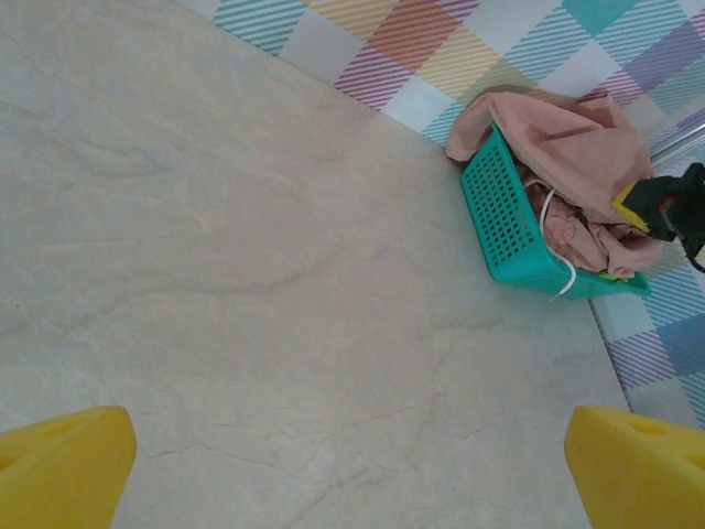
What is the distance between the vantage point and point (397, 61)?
0.582 m

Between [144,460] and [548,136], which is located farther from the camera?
[548,136]

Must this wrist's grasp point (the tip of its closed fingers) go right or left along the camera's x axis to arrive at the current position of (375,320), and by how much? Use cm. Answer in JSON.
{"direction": "right", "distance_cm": 3.0}

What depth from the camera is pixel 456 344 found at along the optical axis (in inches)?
20.52

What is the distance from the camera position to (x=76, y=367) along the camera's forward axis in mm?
274

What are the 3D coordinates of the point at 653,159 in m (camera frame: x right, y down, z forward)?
(0.583, -0.202, 0.811)

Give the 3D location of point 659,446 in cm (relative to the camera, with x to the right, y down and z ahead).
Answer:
(5.2, 3.0, 7.0)

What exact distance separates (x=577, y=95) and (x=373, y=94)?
32.7cm

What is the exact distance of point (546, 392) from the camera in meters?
0.597

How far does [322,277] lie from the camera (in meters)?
0.437

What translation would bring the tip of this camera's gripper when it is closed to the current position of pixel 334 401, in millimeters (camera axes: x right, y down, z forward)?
(-11, 84, 288)

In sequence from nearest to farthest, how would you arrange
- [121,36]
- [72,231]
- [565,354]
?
[72,231], [121,36], [565,354]

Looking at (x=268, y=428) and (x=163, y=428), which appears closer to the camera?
(x=163, y=428)

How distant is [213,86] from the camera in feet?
1.518

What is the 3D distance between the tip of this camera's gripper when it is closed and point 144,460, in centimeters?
24.0

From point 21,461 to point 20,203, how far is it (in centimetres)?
29.7

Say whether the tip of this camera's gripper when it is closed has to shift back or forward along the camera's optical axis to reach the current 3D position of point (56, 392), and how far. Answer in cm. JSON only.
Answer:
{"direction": "forward", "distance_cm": 16.9}

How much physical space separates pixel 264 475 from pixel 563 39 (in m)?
0.640

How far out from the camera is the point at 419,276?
1.759ft

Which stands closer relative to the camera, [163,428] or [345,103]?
[163,428]

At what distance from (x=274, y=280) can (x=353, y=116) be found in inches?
12.32

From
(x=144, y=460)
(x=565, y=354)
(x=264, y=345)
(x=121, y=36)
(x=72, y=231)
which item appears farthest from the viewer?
(x=565, y=354)

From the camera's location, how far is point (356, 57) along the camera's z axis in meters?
0.572

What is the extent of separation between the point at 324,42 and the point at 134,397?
0.469 m

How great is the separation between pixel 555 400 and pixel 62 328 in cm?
59.6

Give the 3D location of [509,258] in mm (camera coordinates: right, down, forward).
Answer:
(228, -10, 603)

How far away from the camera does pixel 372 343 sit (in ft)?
1.441
